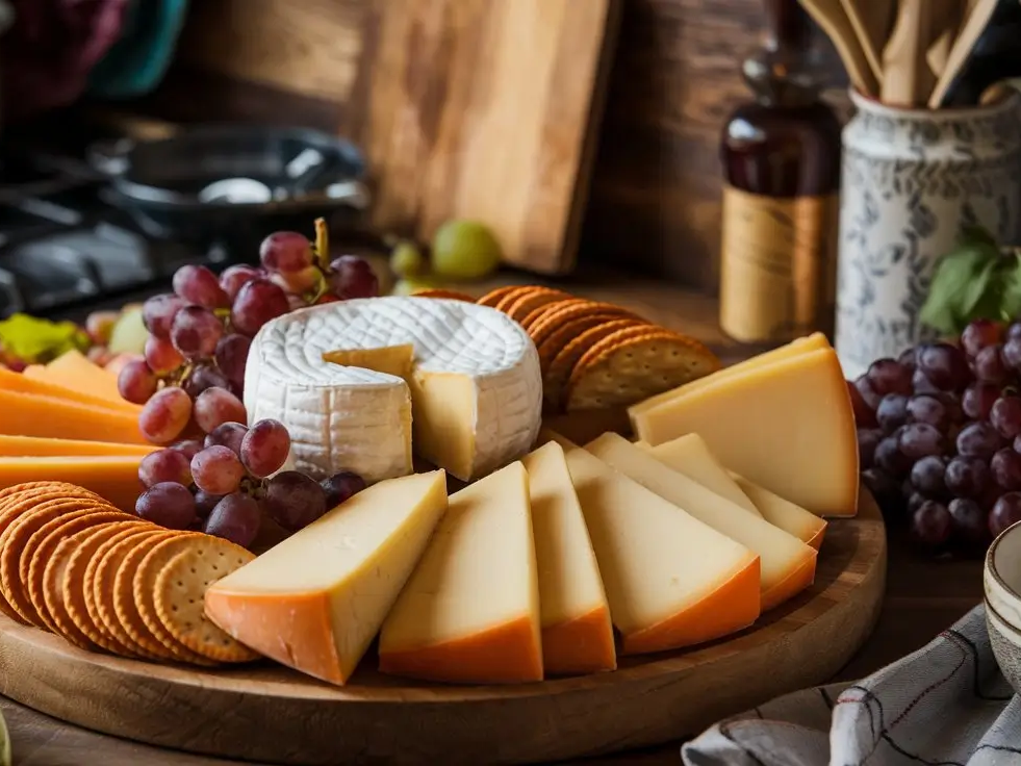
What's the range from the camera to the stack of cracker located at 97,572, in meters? About 0.97 m.
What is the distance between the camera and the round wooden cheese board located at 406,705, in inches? I'd estimate 37 in.
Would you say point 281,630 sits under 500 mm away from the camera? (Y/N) N.
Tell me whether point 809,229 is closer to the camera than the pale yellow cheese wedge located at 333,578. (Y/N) N.
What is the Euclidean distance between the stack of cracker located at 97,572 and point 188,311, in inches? roughly 7 in
